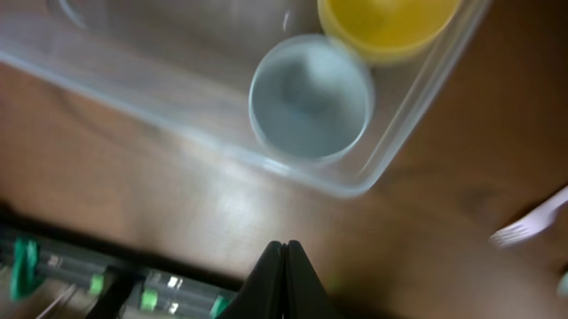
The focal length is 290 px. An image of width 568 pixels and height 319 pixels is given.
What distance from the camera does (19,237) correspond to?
33.3cm

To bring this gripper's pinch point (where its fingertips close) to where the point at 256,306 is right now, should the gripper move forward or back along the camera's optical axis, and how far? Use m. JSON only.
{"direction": "back", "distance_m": 0.034}

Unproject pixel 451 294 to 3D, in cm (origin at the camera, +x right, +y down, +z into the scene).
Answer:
(19.6, 15.8, 32.9)

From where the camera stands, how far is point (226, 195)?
307 millimetres

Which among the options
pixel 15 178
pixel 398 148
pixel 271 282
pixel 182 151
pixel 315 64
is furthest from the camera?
pixel 15 178

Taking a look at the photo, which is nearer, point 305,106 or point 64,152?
point 305,106

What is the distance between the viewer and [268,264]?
7.9cm

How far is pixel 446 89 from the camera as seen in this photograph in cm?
24.8

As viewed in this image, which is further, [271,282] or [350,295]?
[350,295]

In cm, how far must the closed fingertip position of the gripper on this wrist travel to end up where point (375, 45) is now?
19.6

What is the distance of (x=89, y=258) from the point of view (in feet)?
1.117

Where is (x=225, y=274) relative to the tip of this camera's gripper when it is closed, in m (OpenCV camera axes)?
(-0.067, 0.106, 0.253)

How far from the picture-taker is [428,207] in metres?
0.291

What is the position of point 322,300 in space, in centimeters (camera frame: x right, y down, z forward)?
(0.9, 3.1, 6.3)

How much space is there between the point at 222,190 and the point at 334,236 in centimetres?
13.1

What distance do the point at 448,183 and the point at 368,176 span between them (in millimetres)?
78

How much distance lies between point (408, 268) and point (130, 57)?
0.359 m

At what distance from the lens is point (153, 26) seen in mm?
249

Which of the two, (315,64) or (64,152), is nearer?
(315,64)

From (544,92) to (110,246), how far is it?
473 millimetres

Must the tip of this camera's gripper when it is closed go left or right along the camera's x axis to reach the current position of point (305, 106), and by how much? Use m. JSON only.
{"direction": "right", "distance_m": 0.022}

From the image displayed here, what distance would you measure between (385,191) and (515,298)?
0.676 feet

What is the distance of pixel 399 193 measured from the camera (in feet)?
0.945

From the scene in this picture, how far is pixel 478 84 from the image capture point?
24.4cm

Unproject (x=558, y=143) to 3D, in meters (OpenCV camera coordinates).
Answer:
(0.249, -0.013, 0.257)

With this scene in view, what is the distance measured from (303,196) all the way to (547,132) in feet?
0.746

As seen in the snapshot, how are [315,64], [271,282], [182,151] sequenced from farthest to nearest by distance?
[182,151] > [315,64] > [271,282]
